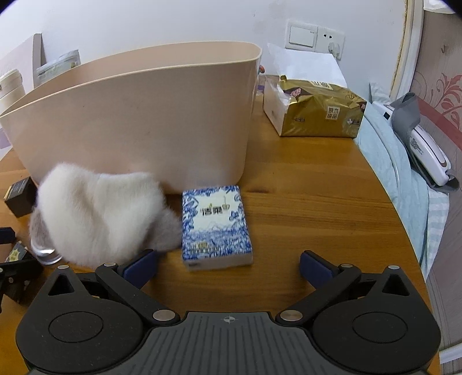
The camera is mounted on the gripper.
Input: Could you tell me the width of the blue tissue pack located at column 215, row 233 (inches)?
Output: 1.8 inches
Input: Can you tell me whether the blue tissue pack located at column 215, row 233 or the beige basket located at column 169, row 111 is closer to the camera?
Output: the beige basket
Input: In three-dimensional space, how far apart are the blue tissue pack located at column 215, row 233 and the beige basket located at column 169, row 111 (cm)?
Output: 8.5 centimeters
